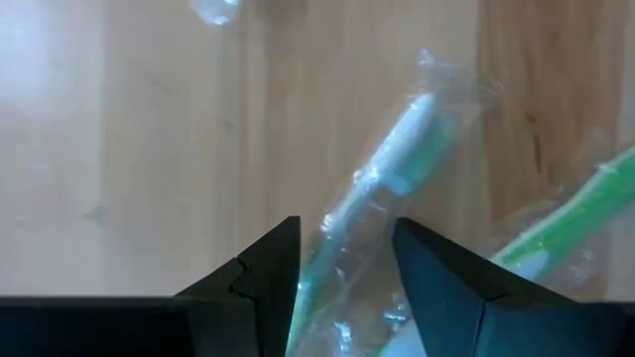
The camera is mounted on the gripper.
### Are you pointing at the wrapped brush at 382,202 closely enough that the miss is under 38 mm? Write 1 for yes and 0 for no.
1

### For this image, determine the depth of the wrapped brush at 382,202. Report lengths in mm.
about 107 mm

